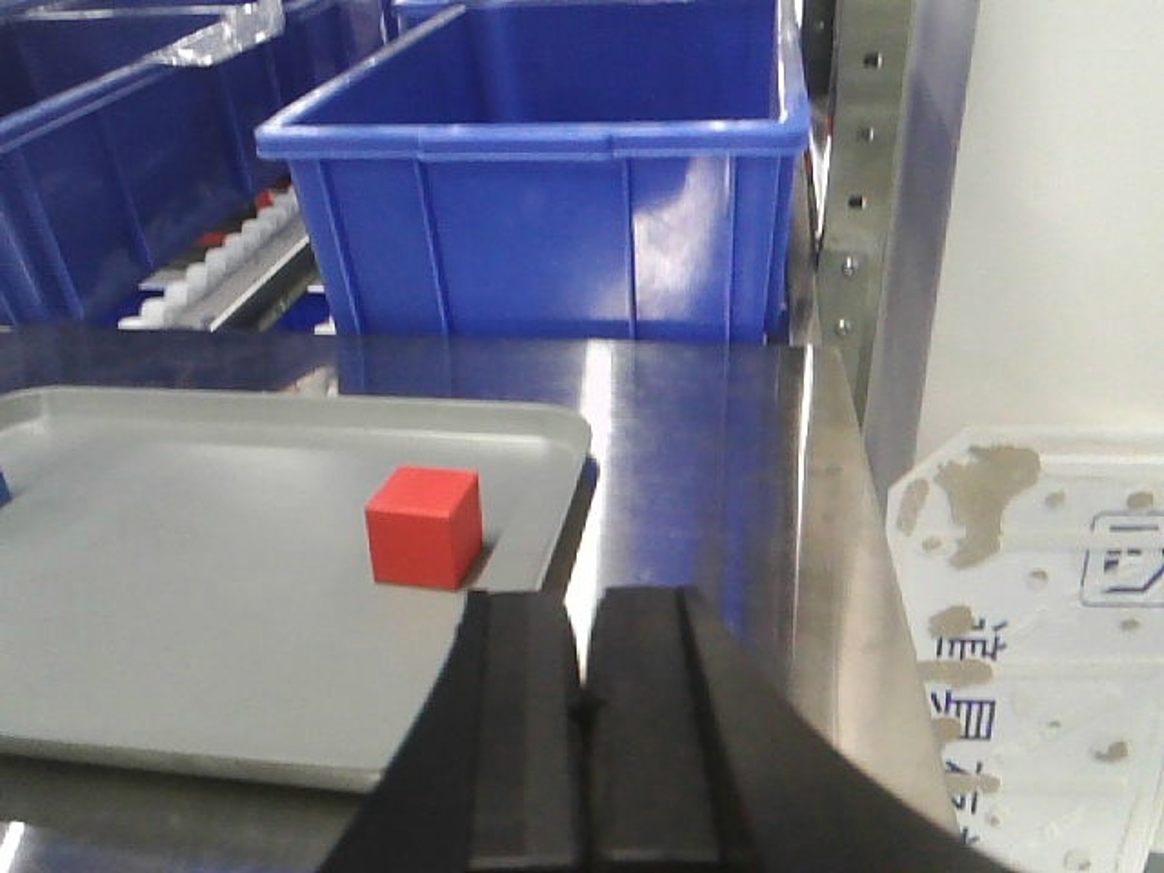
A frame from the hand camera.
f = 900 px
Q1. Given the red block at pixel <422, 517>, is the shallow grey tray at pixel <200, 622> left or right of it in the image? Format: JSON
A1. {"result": "left"}

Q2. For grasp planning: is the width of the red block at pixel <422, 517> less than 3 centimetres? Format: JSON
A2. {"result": false}

